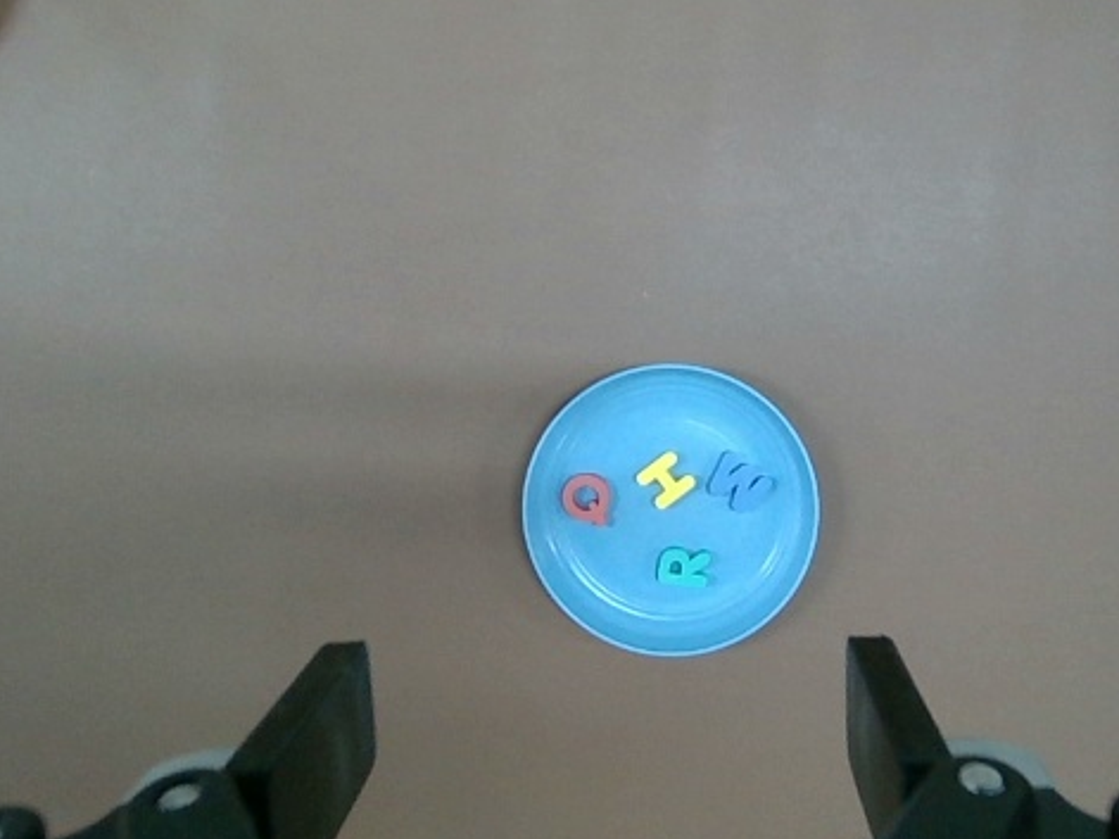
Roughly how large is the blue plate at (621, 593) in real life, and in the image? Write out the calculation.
True size ≈ 20.0 cm
Edges: (566, 405), (776, 615)
Size in the image = √((776 - 566)² + (615 - 405)²) = 297 px
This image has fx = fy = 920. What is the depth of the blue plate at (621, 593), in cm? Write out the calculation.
Distance = focal length × true size / size in the image = 920 × 20.0 / 297 = 62.0 cm
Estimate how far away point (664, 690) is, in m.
0.641
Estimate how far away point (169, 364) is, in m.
0.643
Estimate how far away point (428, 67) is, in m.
0.629
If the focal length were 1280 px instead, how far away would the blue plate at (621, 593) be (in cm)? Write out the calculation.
Distance = focal length × true size / size in the image = 1280 × 20.0 / 297 = 86.2 cm
